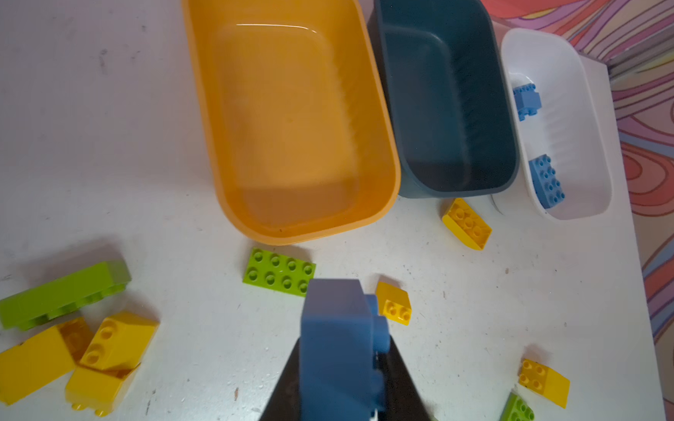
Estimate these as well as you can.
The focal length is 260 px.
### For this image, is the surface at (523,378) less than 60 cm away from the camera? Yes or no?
yes

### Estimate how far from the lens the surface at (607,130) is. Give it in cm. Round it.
The surface at (607,130) sits about 48 cm away.

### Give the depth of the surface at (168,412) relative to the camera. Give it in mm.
The camera is 219 mm from the surface at (168,412).

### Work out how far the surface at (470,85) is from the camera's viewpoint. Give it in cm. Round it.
I'd say 34 cm.

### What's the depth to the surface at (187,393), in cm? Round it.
22 cm, roughly.

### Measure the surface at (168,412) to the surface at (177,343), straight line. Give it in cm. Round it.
Straight line: 5 cm.

